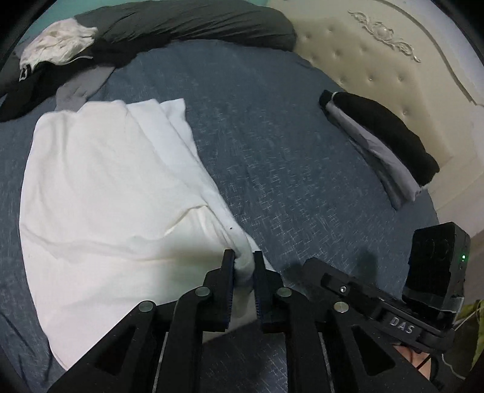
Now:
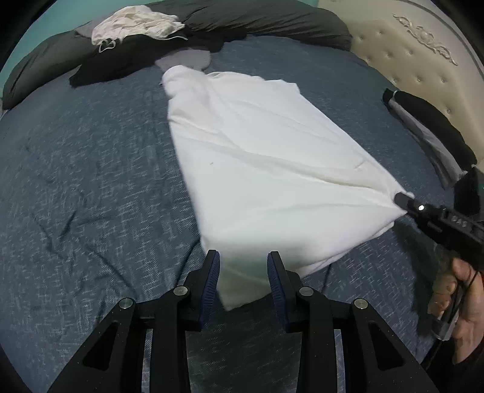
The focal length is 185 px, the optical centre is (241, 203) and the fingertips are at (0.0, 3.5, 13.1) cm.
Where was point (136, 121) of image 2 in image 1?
[17, 180]
